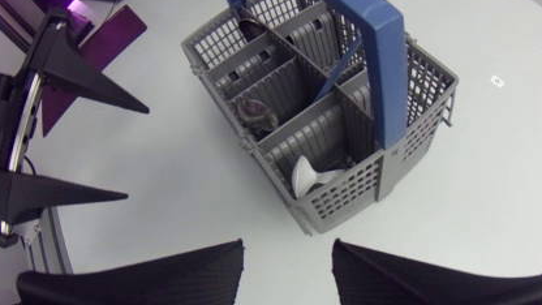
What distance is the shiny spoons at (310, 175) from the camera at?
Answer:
18.0 cm.
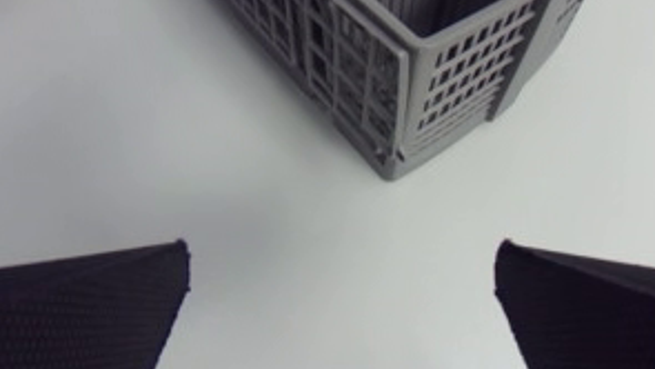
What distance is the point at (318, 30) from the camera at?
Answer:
18.2 cm.
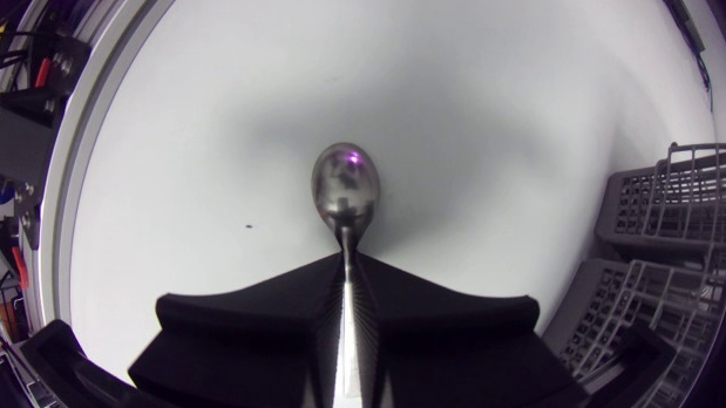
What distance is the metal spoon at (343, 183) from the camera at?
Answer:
10.5 cm.
